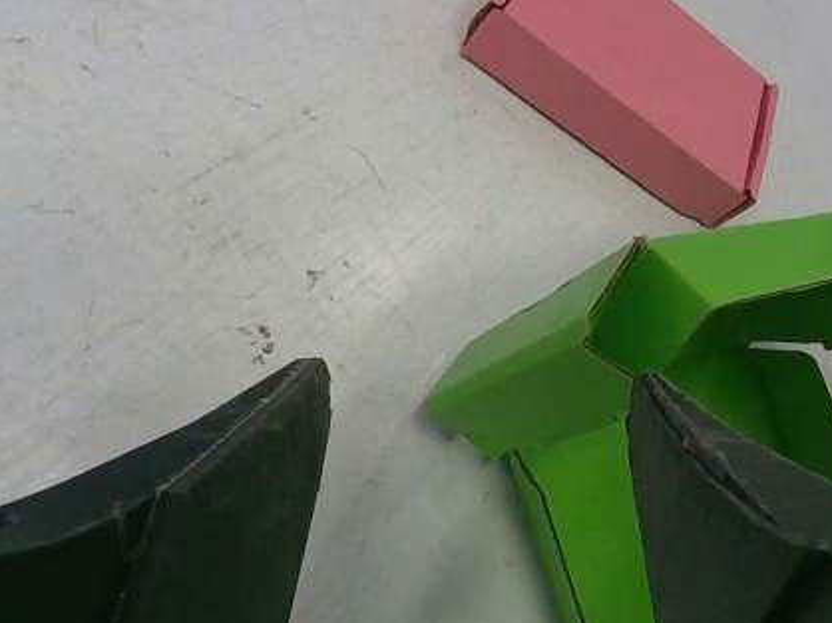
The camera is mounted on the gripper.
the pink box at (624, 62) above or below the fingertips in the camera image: above
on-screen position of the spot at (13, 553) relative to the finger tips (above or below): below
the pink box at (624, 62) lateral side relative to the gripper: right
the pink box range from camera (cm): 30.4
